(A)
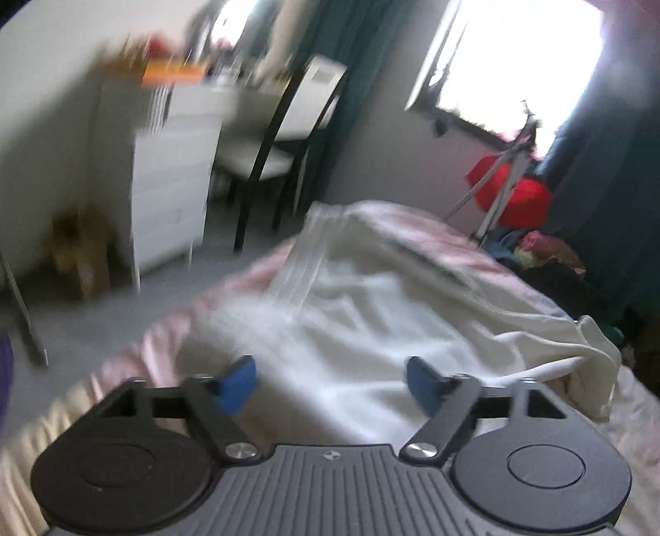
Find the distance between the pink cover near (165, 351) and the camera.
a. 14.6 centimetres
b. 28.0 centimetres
b. 28.0 centimetres
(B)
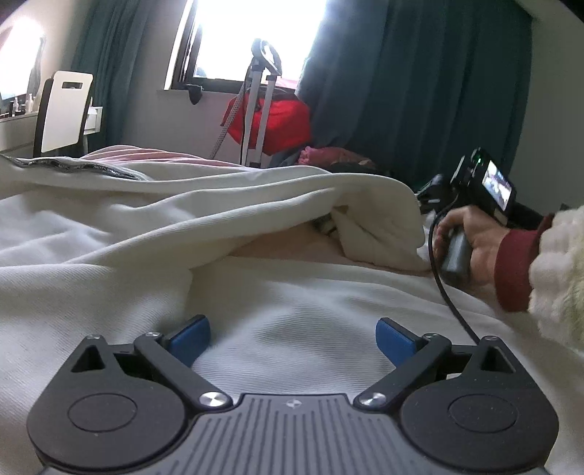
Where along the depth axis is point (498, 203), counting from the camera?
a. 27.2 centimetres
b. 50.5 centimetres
a. 27.2 centimetres
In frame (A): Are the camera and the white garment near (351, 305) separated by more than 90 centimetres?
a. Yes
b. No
b. No
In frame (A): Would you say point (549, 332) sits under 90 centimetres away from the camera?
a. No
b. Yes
b. Yes
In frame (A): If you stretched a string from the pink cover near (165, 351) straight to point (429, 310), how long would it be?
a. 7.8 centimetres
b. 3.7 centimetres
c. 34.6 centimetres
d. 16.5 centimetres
c. 34.6 centimetres
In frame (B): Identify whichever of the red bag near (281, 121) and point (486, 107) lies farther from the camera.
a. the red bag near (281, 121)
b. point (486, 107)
b. point (486, 107)
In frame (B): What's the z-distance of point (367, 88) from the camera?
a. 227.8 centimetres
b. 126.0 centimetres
b. 126.0 centimetres
